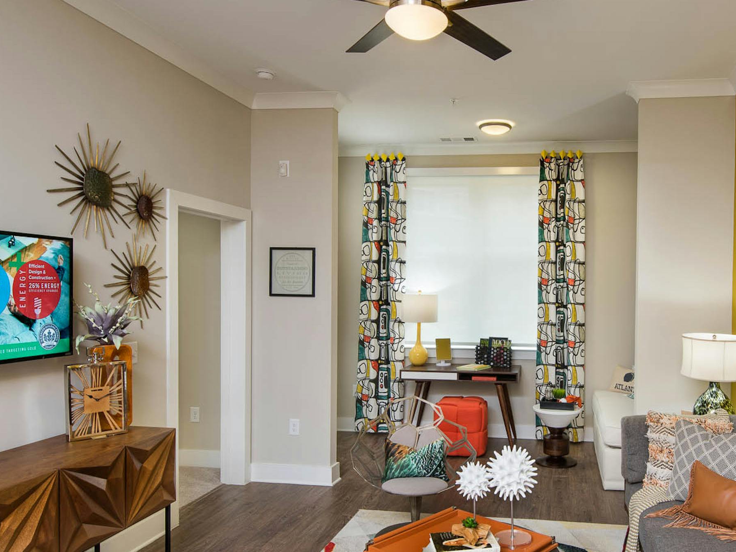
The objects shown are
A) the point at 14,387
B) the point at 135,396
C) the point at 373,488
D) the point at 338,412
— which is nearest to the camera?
the point at 14,387

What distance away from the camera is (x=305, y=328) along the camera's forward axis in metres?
4.52

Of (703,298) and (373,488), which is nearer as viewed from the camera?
(703,298)

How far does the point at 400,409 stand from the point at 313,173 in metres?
2.31

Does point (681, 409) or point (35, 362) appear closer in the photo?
point (35, 362)

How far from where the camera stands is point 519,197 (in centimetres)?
567

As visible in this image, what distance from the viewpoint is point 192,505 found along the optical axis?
4.18m

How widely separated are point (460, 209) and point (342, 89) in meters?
1.92

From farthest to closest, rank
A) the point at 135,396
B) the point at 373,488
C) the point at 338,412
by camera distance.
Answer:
1. the point at 338,412
2. the point at 373,488
3. the point at 135,396

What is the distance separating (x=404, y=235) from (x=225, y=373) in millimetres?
1970

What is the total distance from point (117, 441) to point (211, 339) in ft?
7.18

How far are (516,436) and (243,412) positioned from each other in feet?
8.01

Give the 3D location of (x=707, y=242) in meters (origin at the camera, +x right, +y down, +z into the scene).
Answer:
(2.10, -0.21, 3.59)

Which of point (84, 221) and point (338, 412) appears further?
point (338, 412)

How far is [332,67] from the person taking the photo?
3.88 m

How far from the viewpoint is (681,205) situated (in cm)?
363

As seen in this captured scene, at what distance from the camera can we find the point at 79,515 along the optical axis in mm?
2583

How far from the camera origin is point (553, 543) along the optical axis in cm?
234

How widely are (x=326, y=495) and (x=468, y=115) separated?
288cm

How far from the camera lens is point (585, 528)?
3.38 metres

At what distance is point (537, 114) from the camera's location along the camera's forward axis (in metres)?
4.59

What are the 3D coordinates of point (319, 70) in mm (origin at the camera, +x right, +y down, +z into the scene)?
(-258, -1248, 3968)

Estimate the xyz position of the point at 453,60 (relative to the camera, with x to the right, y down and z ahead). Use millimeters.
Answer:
(507, -1235, 3585)
